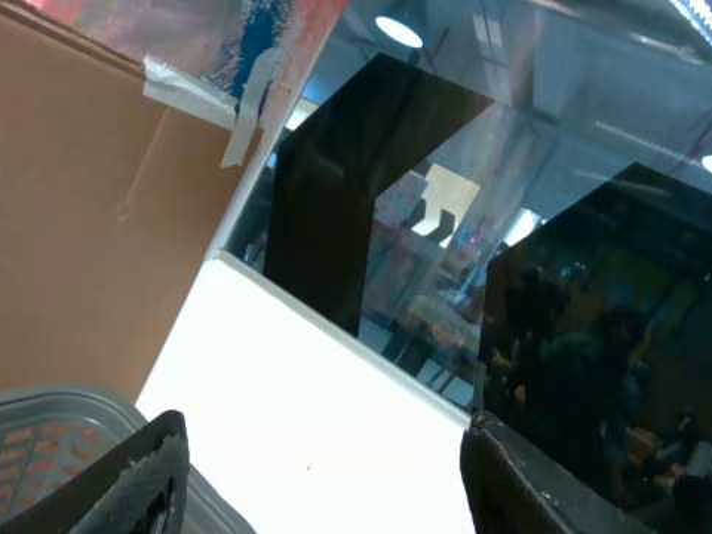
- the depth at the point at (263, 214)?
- 865 millimetres from the camera.
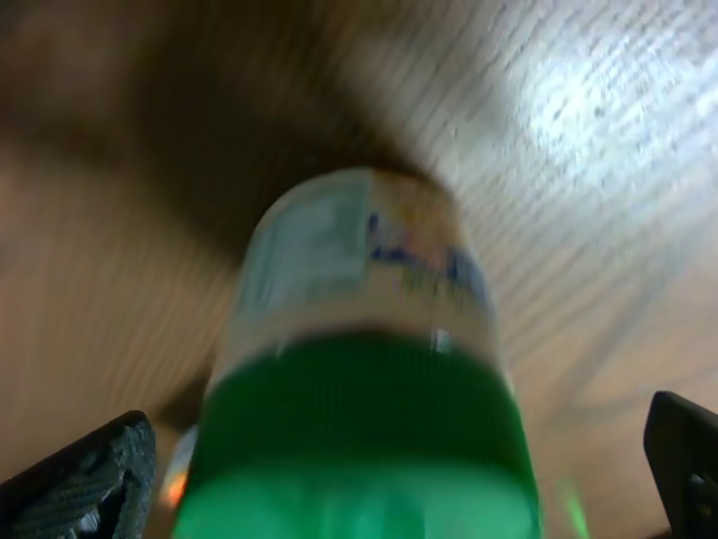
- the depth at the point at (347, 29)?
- 110 millimetres from the camera.
